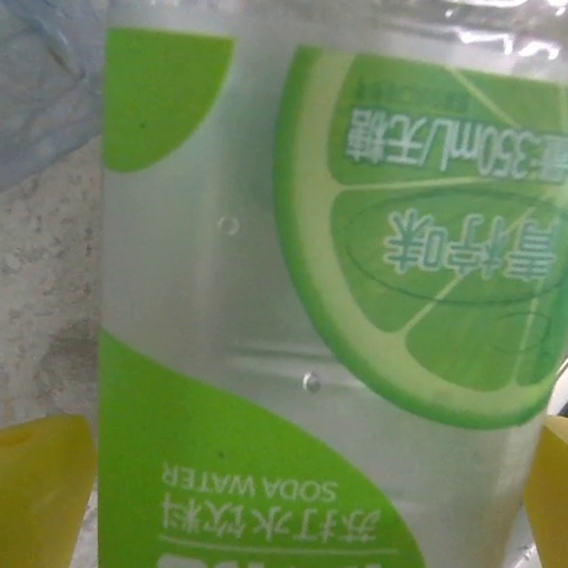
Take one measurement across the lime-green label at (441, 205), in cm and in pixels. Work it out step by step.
Real span ≈ 3.2 cm
Edge pixels: (405, 407), (466, 71)
Span in pixels = sqrt((466 - 405)^2 + (407 - 71)^2) = 341 px
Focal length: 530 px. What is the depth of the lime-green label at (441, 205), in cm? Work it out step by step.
Distance from the camera = focal length * real span / span in pixels = 530 * 3.2 / 341 = 5.0 cm
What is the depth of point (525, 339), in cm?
5.3
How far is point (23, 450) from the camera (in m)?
0.075
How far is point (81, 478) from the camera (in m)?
0.089
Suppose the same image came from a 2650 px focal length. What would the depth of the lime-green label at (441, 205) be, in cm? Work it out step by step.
Distance from the camera = focal length * real span / span in pixels = 2650 * 3.2 / 341 = 24.9 cm
